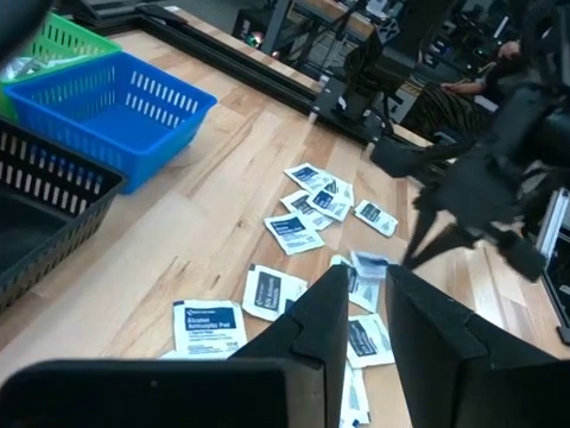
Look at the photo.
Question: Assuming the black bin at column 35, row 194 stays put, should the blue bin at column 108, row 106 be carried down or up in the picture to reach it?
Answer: down

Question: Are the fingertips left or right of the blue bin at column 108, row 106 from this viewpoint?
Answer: right

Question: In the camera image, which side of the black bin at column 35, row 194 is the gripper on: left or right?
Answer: right

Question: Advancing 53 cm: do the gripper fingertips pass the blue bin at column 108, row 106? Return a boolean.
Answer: true

